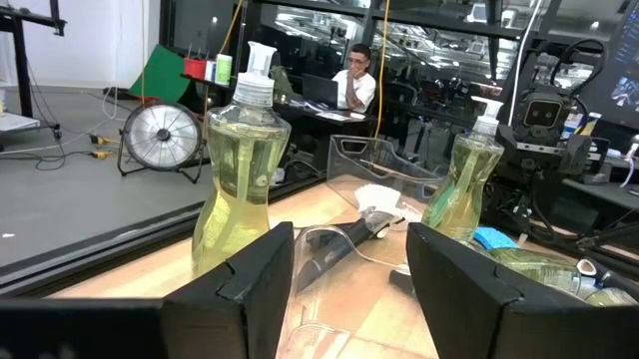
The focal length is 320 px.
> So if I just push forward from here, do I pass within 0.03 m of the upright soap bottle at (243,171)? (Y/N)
N.
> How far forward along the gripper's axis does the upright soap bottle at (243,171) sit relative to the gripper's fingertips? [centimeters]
12.8 cm ahead.
